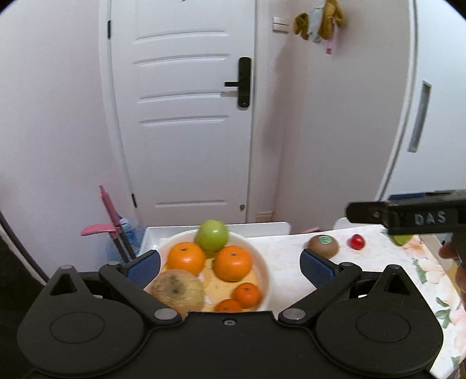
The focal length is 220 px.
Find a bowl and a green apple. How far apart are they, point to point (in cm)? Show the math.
Bowl: pixel (259, 265), depth ≈ 33.0 cm
Green apple: pixel (212, 233), depth ≈ 32.8 cm
Gap in the image plane ≈ 8.9 cm
Depth gap = 33.0 − 32.8 = 0.2 cm
Distance = √(gap in the image plane² + depth gap²) = √(8.9² + 0.2²) = 8.9 cm
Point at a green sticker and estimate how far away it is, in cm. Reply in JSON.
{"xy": [324, 240], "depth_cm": 35.6}
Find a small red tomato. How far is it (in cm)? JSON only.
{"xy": [356, 242], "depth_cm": 37.4}
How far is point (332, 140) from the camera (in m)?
0.681
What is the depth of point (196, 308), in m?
0.242
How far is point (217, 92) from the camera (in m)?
0.999
